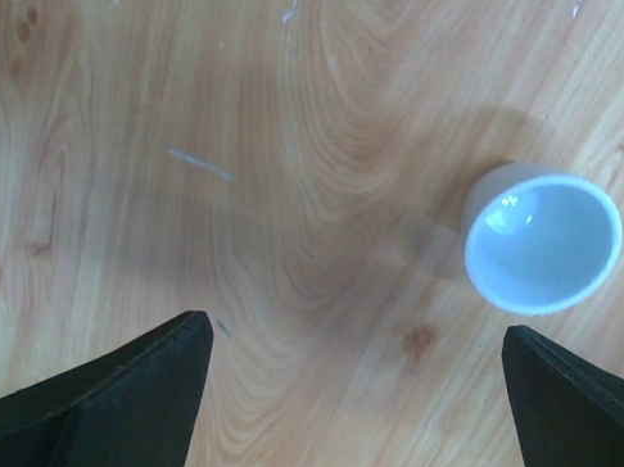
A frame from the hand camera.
Q1. Is the tiny white cup less than 11 centimetres from the gripper's fingertips? (Y/N)
A1. Y

